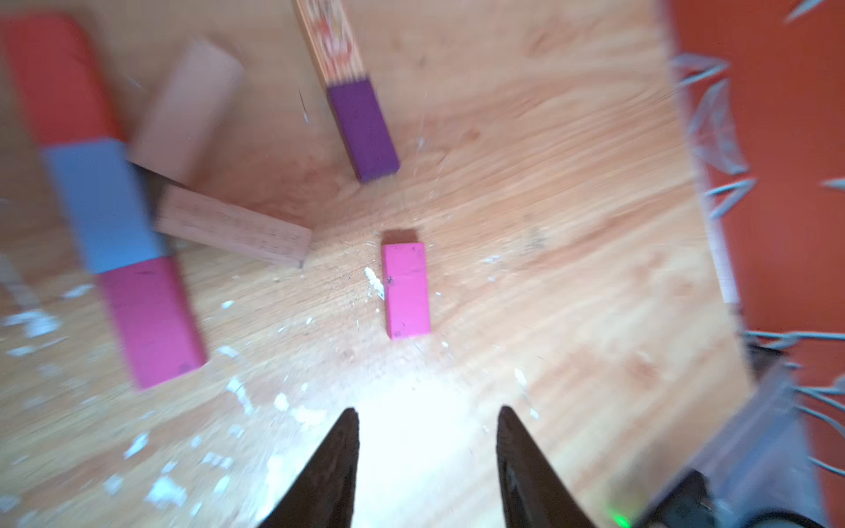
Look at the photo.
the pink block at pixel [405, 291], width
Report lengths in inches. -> 1.2 inches
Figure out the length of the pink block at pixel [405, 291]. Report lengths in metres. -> 0.064 metres
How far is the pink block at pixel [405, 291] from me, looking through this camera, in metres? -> 0.212 metres
